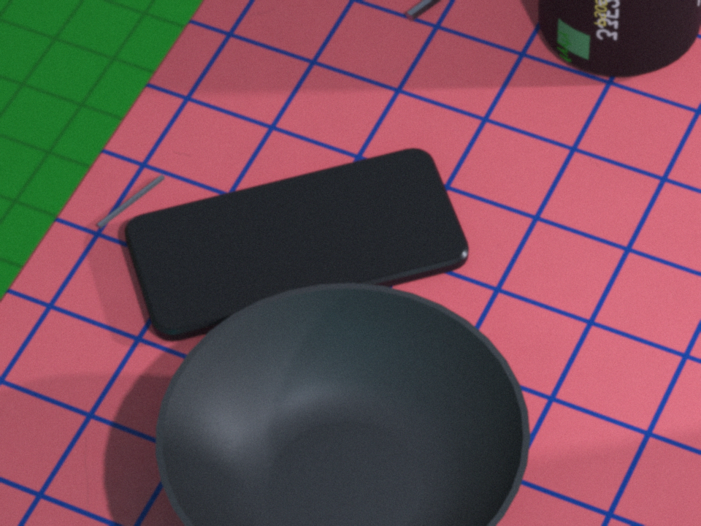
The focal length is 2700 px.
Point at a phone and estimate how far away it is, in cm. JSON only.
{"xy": [294, 239], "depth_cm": 124.1}
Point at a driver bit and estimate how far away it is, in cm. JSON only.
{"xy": [131, 201], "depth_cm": 126.5}
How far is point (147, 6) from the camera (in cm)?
246.6
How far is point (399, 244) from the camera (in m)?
1.238
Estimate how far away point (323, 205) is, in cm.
125.3
